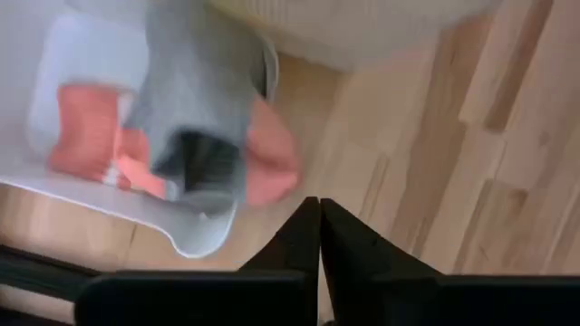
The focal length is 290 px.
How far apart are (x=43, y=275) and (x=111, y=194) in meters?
0.09

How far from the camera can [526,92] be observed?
0.25 meters

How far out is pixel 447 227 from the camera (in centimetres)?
26.0

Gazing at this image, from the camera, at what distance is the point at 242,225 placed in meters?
0.25

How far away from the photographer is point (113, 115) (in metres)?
0.23

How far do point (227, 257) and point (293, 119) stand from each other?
0.430ft

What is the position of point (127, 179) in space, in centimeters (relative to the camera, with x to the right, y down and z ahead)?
(-13.0, 1.1, 23.0)

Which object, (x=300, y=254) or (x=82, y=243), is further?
(x=82, y=243)

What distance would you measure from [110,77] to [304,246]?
23.7 cm

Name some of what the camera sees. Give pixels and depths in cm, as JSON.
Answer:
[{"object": "small white bin", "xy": [82, 73], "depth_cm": 23.0}]

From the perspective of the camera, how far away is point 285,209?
251mm

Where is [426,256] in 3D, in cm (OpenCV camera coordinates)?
(12.1, 8.2, 26.2)

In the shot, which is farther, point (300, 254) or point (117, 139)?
point (117, 139)

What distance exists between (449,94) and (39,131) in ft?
1.12

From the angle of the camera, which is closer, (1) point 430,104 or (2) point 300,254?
(2) point 300,254

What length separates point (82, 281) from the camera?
242 millimetres

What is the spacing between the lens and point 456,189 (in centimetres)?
25.7

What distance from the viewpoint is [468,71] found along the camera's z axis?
0.816ft
